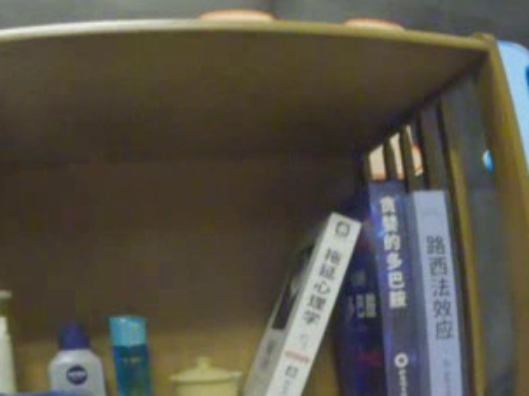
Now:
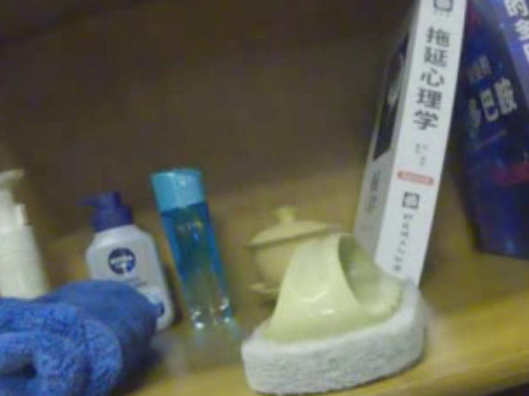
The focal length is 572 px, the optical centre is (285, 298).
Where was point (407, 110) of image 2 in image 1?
[300, 307]
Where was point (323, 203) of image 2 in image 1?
[229, 351]
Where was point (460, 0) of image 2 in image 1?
[355, 228]
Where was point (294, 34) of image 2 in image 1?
[232, 211]
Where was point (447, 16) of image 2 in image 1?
[343, 240]
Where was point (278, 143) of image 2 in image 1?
[202, 298]
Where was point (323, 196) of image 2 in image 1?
[230, 345]
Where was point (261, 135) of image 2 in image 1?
[191, 289]
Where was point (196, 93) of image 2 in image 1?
[149, 248]
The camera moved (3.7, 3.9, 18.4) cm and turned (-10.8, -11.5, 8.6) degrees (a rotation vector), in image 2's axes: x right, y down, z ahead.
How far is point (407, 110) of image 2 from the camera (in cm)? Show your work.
Match in image 1: (300, 307)
Lens distortion: too large to triangulate
Depth ~ 35.9 cm
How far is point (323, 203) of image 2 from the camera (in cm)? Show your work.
Match in image 1: (229, 351)
Lens distortion: too large to triangulate
Depth ~ 53.2 cm
